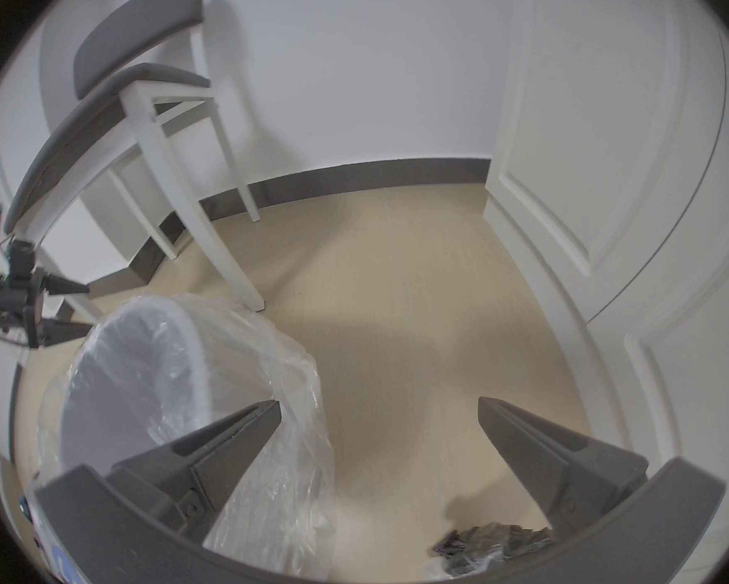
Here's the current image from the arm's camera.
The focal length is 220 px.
> Along the viewing direction, how far away is pixel (x=358, y=260) (centimetres)? Round it. Use a full sentence.
Judging by eye, pixel (x=358, y=260) is 47 centimeters from the camera.
> Along the viewing direction, how far away is pixel (x=369, y=428) (centimetres)? Round it. Use a full sentence.
Judging by eye, pixel (x=369, y=428) is 26 centimeters from the camera.
> Along the viewing direction, how far away is pixel (x=300, y=122) (centimetres)? Round it. Use a full sentence.
Judging by eye, pixel (x=300, y=122) is 50 centimeters from the camera.
